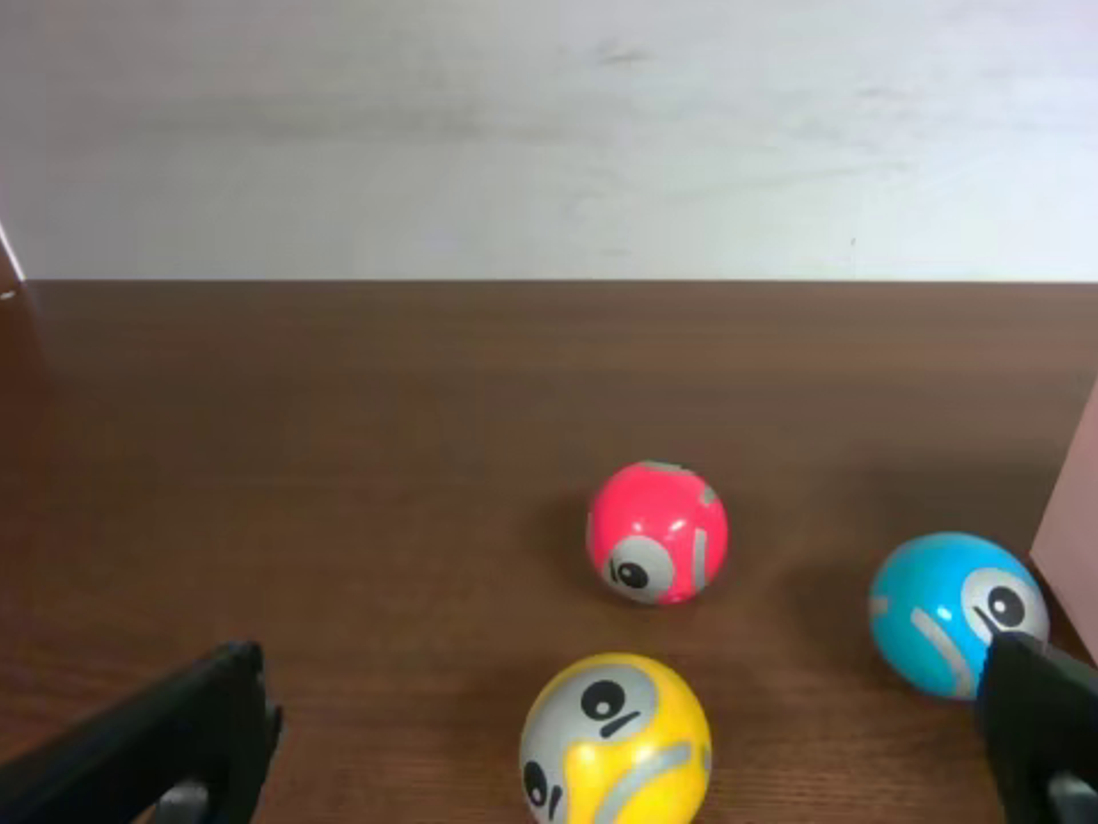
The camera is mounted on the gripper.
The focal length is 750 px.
Input: How wide is the red ball located at (x=659, y=518), for grasping purposes?
Options: 6 centimeters | 3 centimeters
Output: 6 centimeters
Input: what is distance of the red ball located at (x=659, y=518) to the camera
Options: 62 centimeters | 29 centimeters
Output: 29 centimeters
Input: What depth does the camera see the yellow ball located at (x=618, y=740) at?
Options: 10 centimeters | 20 centimeters
Output: 20 centimeters
